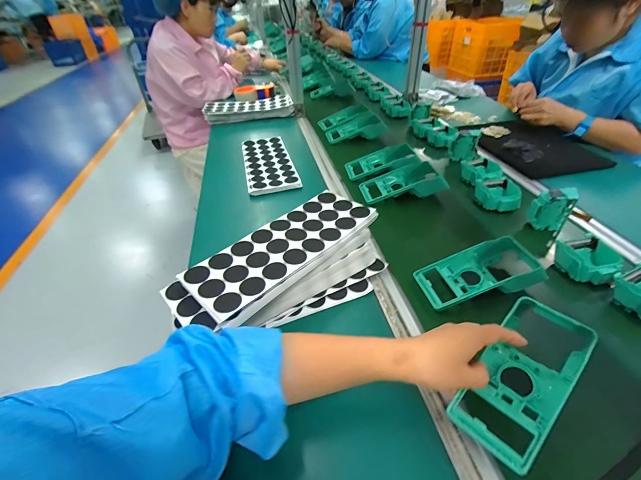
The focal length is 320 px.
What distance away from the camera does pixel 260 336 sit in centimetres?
31.6

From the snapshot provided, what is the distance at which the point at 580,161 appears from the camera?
32.00 inches

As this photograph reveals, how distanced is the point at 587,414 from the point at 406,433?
0.200 m

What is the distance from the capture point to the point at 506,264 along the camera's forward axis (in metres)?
0.553

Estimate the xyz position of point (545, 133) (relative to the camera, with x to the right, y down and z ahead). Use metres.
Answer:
(0.658, -0.313, 0.927)

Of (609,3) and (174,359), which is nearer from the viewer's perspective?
(174,359)

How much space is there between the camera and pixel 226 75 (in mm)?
1353

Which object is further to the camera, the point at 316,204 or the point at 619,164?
the point at 619,164

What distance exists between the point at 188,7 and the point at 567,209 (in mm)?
1445

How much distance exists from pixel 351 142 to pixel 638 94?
2.433 ft

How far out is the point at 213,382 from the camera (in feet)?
0.951

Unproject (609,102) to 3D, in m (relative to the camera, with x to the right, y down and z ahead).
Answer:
(0.780, -0.371, 0.856)

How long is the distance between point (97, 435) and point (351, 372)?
207 millimetres

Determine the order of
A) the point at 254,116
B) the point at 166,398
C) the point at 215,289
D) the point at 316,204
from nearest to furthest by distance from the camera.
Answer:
1. the point at 166,398
2. the point at 215,289
3. the point at 316,204
4. the point at 254,116

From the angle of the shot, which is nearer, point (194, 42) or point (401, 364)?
point (401, 364)

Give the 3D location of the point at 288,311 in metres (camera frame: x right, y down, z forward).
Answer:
(-0.047, 0.107, 0.472)

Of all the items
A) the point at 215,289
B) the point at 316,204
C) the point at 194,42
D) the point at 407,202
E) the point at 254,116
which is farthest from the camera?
the point at 194,42

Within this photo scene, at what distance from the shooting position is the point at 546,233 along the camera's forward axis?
2.051 feet

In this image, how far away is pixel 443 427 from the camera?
351 mm

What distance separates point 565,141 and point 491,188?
40.0 cm

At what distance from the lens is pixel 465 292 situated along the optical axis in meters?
0.484

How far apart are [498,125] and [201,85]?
3.762 feet

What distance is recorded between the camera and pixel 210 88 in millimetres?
1351
